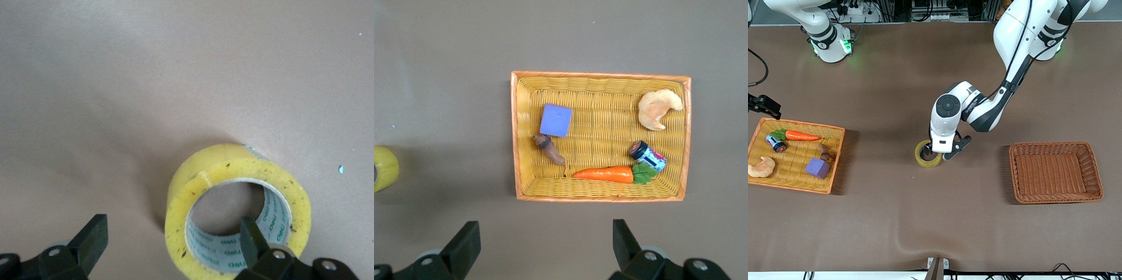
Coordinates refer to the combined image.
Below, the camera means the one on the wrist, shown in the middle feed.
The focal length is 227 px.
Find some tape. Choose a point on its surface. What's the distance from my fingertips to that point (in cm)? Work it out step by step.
Where the fingertips would meet: at (547, 223), depth ≈ 16.4 cm
Tape: at (383, 169), depth ≈ 51.1 cm
Forward = object depth - fingertip depth = 51.1 - 16.4 = 34.7 cm
Right of the fingertips ≈ -39.9 cm
Down from the fingertips ≈ 0.6 cm
Total distance = sqrt(forward^2 + right^2 + down^2) = sqrt(34.7^2 + (-39.9)^2 + 0.6^2) = 52.9 cm
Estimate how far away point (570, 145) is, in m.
0.556
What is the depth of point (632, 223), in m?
0.591
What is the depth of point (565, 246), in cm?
59.3
